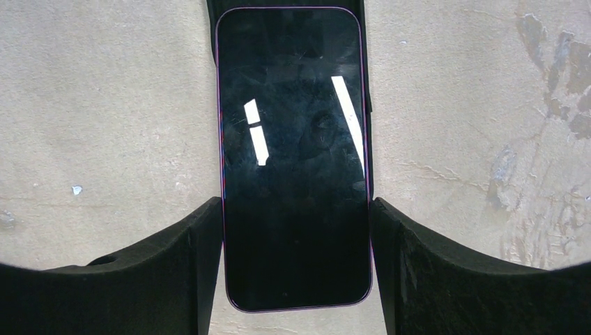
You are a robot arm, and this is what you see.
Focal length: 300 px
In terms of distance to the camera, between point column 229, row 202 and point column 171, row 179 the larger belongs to point column 171, row 179.
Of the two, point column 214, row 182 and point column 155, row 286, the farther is point column 214, row 182.
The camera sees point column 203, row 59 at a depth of 159 millimetres.
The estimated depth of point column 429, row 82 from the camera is 173 millimetres.
